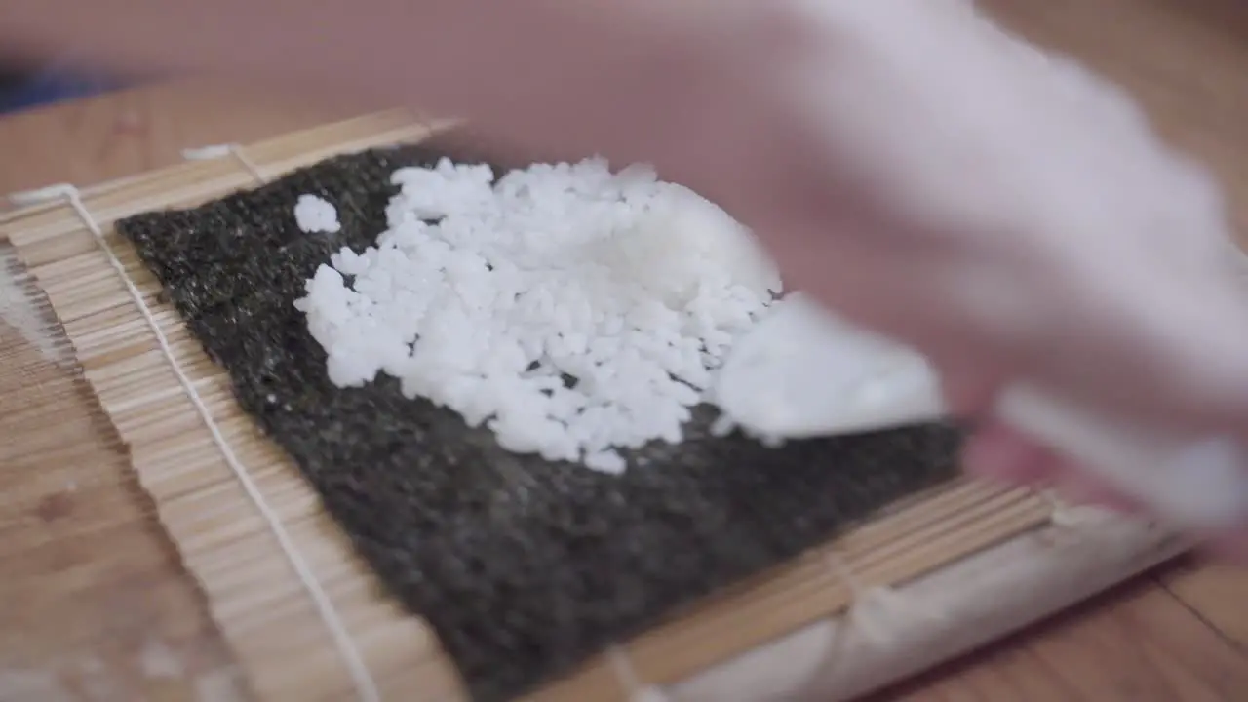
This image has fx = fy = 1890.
Prompt: Give the true size of the clump of sushi rice @ x=547, y=301 along its longest axis.
Response: 0.140 m

Prompt: What's the range from the camera to the clump of sushi rice @ x=547, y=301?
Response: 0.562 m

